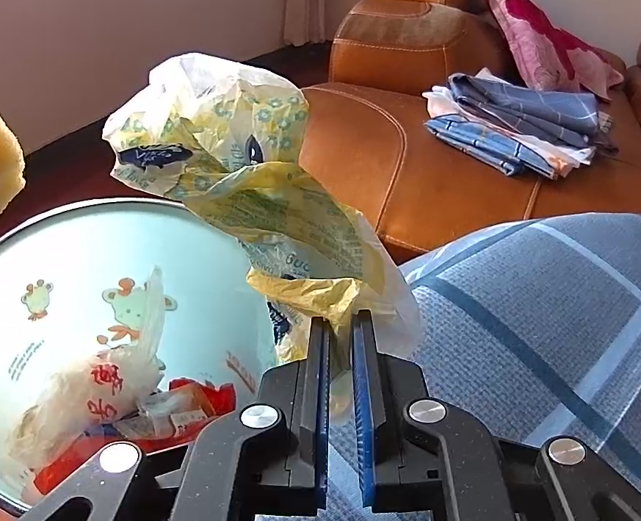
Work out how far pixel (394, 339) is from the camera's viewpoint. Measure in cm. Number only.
13.5
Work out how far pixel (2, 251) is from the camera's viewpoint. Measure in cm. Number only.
23.8
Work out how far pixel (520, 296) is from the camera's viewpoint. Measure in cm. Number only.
22.0
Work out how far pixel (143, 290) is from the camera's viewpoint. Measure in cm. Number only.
32.7
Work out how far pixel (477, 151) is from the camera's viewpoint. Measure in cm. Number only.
81.4
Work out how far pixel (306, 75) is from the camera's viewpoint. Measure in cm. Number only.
229.9
